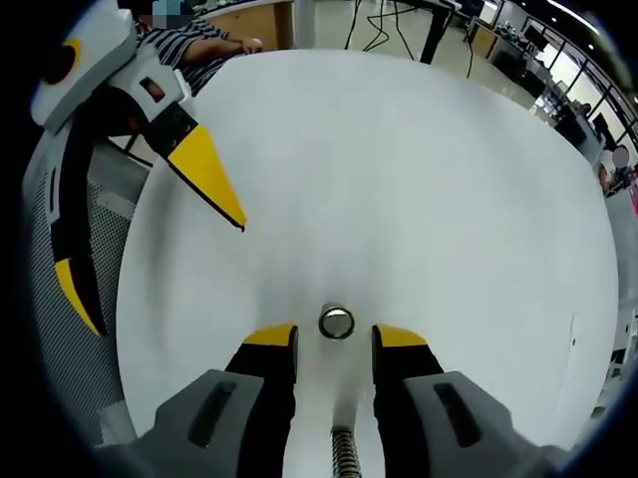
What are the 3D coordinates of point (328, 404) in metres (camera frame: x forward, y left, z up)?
(0.112, -0.001, -0.118)

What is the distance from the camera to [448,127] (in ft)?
0.65

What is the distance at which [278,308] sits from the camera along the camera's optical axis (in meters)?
0.14

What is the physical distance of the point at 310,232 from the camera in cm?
15.4

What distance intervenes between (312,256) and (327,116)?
14.8cm

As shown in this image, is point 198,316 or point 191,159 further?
point 198,316

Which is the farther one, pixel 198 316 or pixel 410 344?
pixel 198 316

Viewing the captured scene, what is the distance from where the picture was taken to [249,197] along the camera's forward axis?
0.16 m

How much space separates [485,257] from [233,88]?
363mm

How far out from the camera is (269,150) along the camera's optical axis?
0.589 ft

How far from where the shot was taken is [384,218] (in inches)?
6.23

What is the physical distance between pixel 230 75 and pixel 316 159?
0.25 metres

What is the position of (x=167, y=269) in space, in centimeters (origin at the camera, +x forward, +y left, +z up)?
(14.1, 13.6, -2.9)

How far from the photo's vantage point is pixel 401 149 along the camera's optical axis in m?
0.18

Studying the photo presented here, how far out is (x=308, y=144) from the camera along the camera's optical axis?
182mm

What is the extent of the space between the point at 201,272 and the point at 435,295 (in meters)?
0.18

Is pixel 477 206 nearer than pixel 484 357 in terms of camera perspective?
No
